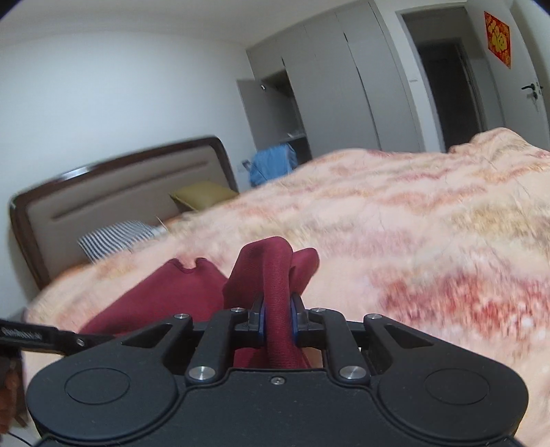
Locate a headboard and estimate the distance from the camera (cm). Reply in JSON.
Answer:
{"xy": [103, 193], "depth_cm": 134.7}

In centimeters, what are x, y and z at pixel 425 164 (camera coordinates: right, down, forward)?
(60.5, -29.4, 91.0)

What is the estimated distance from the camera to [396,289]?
279 millimetres

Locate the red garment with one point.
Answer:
(268, 275)

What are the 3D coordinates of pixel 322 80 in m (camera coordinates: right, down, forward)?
(0.494, -1.736, 2.475)

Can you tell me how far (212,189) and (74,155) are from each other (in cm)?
109.2

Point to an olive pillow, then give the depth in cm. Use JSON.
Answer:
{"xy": [203, 194], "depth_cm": 174.3}

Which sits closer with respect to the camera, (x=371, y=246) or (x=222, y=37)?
(x=371, y=246)

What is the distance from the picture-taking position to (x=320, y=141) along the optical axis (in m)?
2.801

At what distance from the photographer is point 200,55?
218.9cm

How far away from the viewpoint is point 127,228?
46.04 inches

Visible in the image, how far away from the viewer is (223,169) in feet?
7.044

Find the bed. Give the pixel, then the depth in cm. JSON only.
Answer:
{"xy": [430, 224], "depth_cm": 39.8}

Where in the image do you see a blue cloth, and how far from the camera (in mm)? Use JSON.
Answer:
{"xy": [273, 162], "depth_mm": 2633}

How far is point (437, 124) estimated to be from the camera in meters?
2.086

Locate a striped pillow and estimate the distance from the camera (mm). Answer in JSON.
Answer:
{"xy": [113, 237], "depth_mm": 1090}

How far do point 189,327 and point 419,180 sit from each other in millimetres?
820

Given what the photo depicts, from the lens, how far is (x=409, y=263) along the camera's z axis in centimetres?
31.6

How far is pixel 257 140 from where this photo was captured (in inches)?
112.54

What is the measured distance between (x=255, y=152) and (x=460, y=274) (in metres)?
2.818

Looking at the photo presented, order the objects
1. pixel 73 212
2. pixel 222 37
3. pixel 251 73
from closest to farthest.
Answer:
pixel 73 212 < pixel 222 37 < pixel 251 73

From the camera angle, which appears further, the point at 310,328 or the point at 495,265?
the point at 495,265

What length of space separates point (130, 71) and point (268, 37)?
6.017 ft
